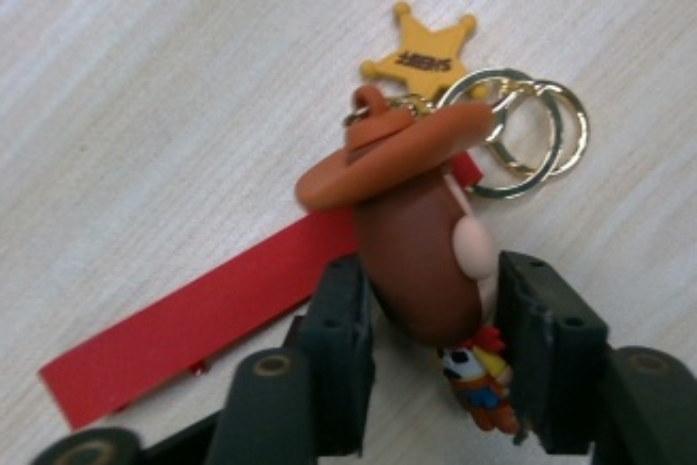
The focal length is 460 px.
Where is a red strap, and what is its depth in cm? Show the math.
Position in the image: (261, 282)
Endpoints: (189, 283), (225, 346)
Span in the image = √((225 - 189)² + (346 - 283)²) = 73 px
Physical span ≈ 1.7 cm
Depth = focal length · physical span / span in the image = 460 · 1.7 / 73 = 10.7 cm
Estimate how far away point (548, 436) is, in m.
0.072
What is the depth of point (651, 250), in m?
0.108
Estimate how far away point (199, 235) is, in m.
0.111
